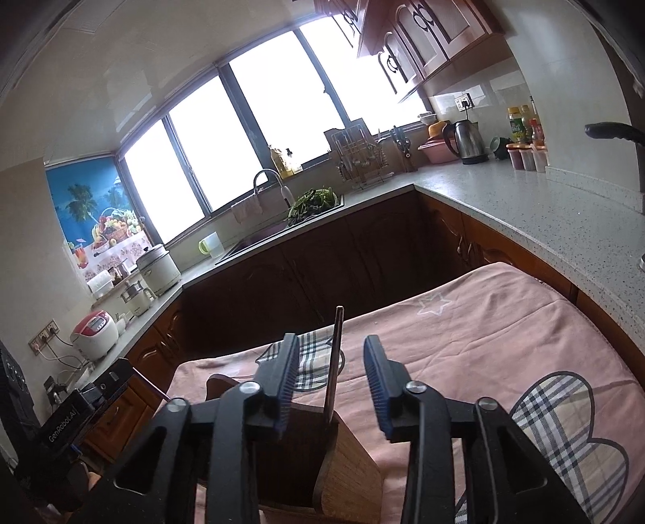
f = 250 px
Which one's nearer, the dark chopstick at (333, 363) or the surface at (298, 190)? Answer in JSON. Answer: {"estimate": "dark chopstick at (333, 363)"}
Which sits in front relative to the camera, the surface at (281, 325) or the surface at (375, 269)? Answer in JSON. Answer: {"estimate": "surface at (375, 269)"}
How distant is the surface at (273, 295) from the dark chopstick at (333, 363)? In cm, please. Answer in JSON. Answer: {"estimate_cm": 125}
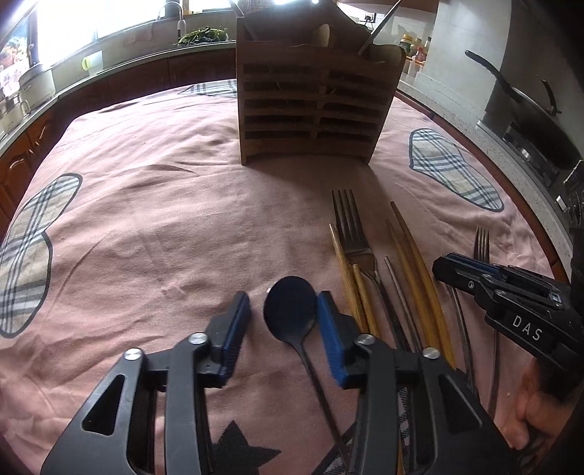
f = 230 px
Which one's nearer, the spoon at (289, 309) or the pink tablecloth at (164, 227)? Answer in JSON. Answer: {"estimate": "spoon"}
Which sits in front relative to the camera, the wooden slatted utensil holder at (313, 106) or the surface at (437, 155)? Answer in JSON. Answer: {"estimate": "wooden slatted utensil holder at (313, 106)"}
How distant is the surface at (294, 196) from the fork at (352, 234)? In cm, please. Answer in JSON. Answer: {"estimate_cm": 5}
